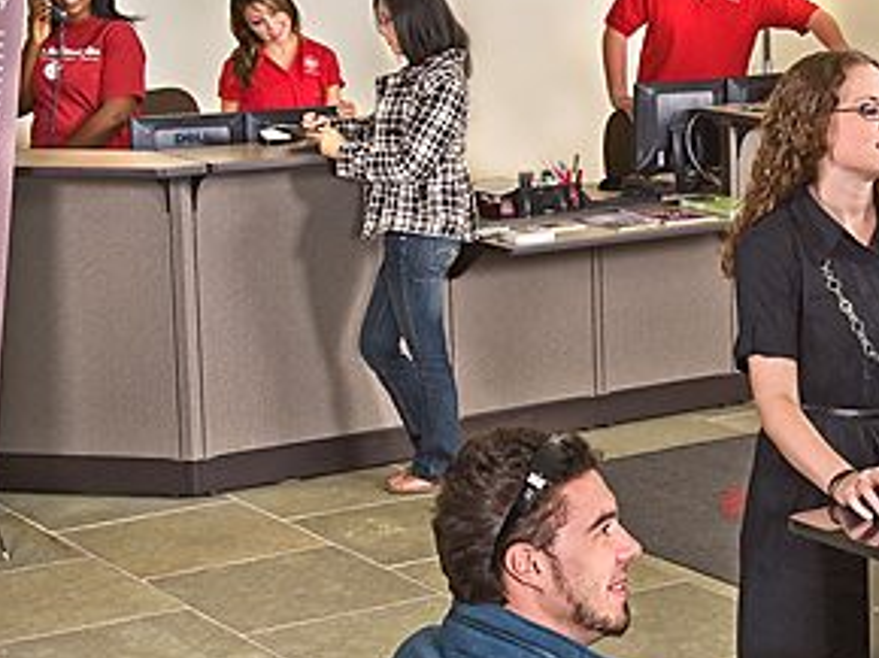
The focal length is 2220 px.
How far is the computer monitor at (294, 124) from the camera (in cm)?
748.8
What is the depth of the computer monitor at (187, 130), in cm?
739.1
